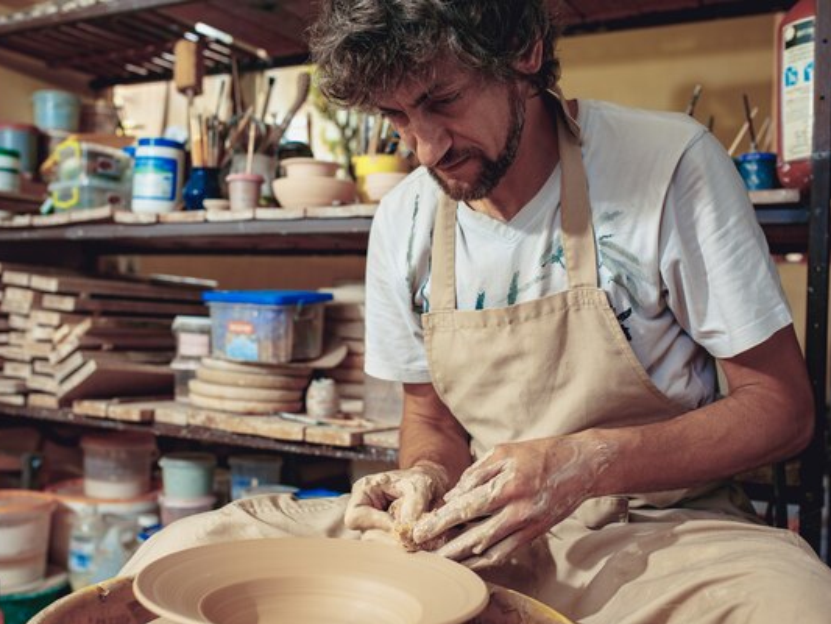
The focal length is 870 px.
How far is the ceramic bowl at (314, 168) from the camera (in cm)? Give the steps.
Edges: (280, 167), (340, 167)
Real size: about 19.1 cm
Size in pixels = 340 - 280 = 60 px
Distance = focal length * real size / size in pixels = 870 * 19.1 / 60 = 276.9 cm
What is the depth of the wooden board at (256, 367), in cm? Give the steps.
Edges: (200, 363), (312, 371)
Real size: about 38.2 cm
Size in pixels = sqrt((312 - 200)^2 + (371 - 363)^2) = 112 px
Distance = focal length * real size / size in pixels = 870 * 38.2 / 112 = 296.7 cm
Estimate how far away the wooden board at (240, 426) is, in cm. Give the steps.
Edges: (188, 414), (305, 431)
Real size: about 38.2 cm
Size in pixels = sqrt((305 - 188)^2 + (431 - 414)^2) = 118 px
Distance = focal length * real size / size in pixels = 870 * 38.2 / 118 = 281.6 cm
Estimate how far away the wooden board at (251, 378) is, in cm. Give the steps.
Edges: (196, 373), (305, 386)
Real size: about 37.3 cm
Size in pixels = sqrt((305 - 196)^2 + (386 - 373)^2) = 110 px
Distance = focal length * real size / size in pixels = 870 * 37.3 / 110 = 295.0 cm
